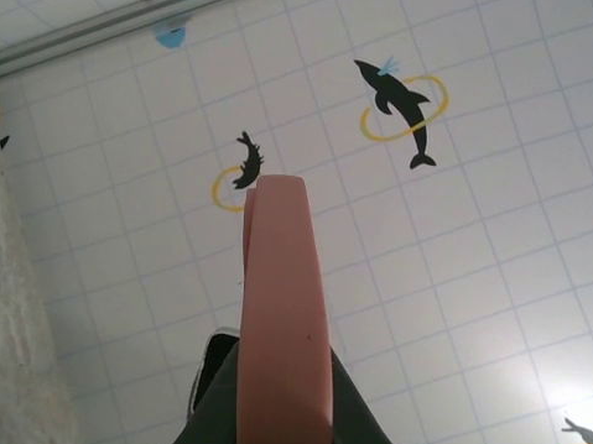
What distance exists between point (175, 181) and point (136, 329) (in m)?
0.225

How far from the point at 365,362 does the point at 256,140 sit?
0.359 meters

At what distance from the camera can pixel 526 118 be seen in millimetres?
711

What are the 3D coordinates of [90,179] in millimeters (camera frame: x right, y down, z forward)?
(-308, -63, 710)

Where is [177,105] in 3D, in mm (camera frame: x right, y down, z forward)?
(-178, -174, 711)

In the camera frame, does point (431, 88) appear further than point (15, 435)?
Yes

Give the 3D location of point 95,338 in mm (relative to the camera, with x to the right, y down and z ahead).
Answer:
(-296, 172, 709)

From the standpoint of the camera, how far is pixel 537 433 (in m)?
0.711

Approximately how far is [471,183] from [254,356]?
694mm

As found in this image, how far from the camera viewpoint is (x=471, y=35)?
27.96 inches

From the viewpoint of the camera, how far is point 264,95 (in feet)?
2.331

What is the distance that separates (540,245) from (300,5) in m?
0.495

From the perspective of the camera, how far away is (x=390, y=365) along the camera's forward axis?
0.711 metres

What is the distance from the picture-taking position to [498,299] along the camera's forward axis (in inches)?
28.00

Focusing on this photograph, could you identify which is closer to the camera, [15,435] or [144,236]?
[15,435]

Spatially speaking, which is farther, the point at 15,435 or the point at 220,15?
the point at 220,15

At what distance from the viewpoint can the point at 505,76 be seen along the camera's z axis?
71.1cm

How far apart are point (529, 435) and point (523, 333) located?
0.144m

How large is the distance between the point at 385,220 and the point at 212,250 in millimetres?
256

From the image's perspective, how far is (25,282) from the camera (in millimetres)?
611

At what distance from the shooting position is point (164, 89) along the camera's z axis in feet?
2.331
